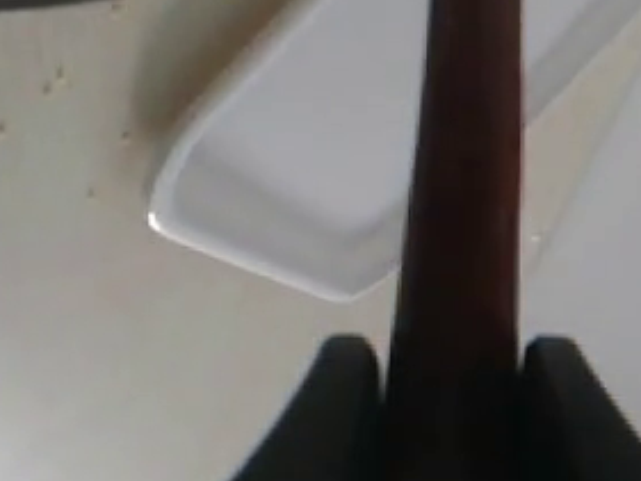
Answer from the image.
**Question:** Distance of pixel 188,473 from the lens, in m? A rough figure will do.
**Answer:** 0.45

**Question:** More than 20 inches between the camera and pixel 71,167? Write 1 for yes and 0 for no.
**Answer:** 0

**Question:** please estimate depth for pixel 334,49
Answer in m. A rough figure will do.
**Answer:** 0.28

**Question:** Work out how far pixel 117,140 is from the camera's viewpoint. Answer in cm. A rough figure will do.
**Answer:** 25

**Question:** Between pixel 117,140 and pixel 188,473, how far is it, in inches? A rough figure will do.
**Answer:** 9

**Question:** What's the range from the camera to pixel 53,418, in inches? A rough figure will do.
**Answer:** 13

